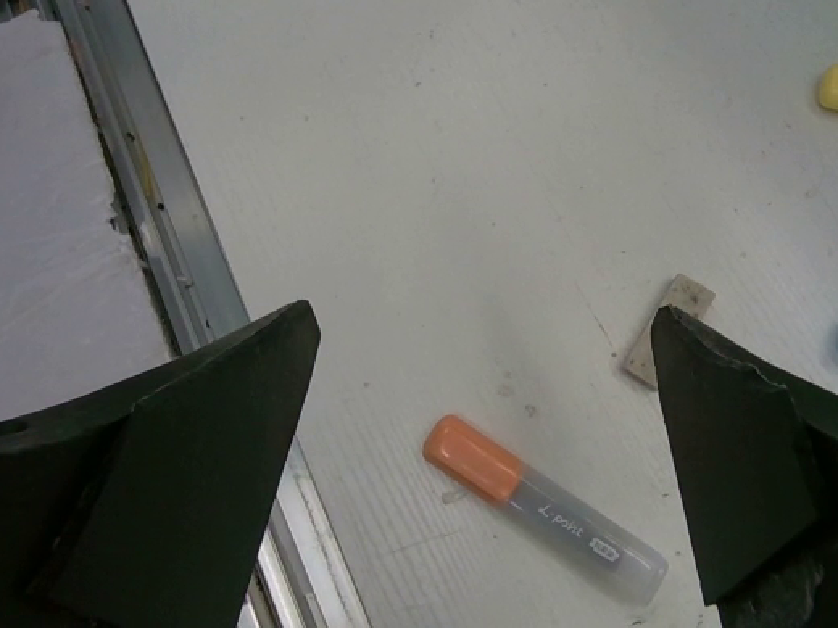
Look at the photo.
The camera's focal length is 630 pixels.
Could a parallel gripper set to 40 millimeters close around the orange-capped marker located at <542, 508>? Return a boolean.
true
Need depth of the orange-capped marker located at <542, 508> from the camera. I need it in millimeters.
274 millimeters
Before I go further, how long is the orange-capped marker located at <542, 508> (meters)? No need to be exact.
0.12 meters
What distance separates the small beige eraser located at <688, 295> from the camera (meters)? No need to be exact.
0.30 meters
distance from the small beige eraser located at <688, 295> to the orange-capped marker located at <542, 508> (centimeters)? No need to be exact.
12 centimeters
